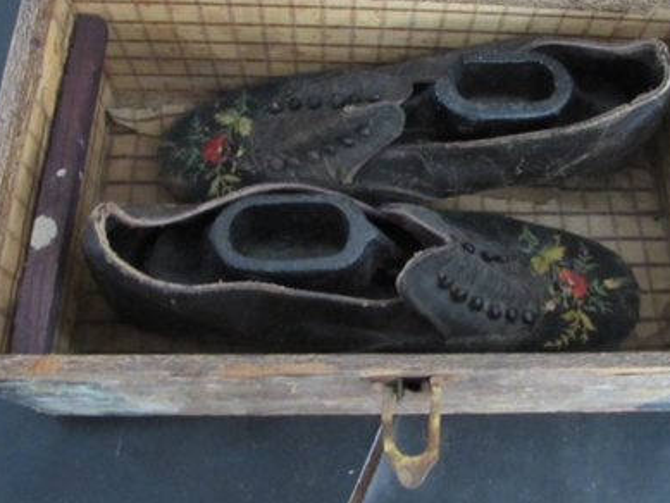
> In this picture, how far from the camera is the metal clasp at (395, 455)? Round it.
around 55 cm
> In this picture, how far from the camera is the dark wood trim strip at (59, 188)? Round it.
around 61 cm
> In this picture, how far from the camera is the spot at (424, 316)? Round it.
around 60 cm
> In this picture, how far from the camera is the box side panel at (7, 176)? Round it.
around 58 cm
